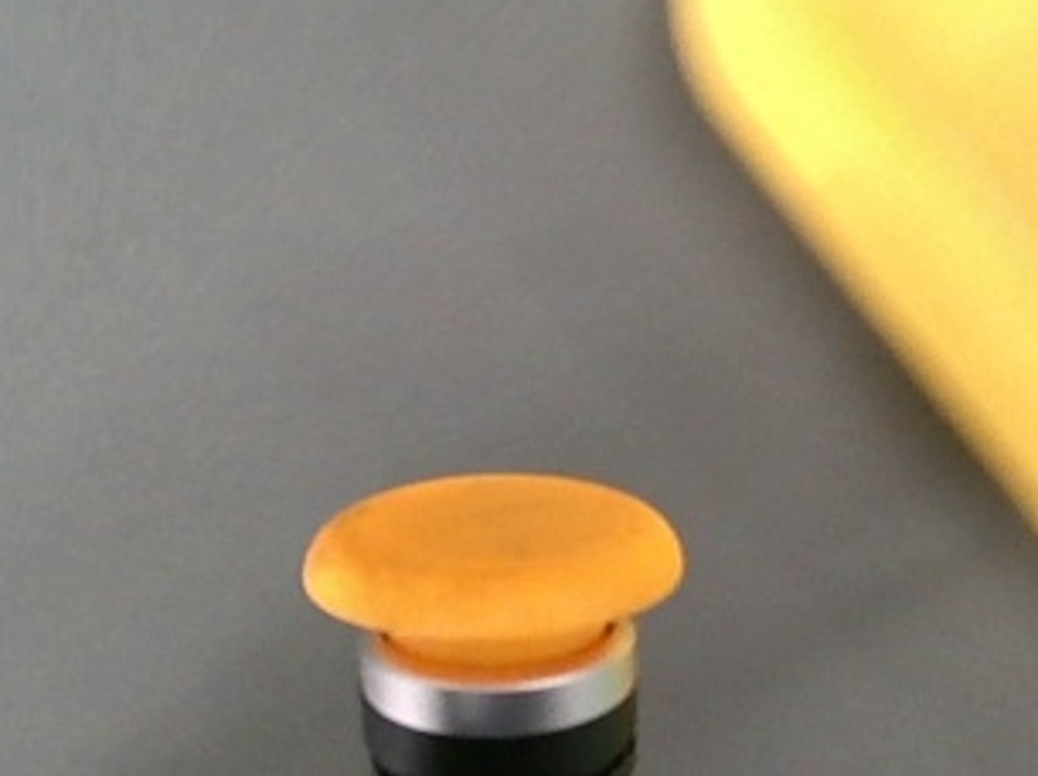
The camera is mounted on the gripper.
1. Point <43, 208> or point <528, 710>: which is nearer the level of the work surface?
point <43, 208>
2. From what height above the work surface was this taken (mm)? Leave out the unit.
251
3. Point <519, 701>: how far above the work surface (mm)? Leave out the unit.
147
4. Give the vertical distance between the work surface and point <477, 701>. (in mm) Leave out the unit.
147
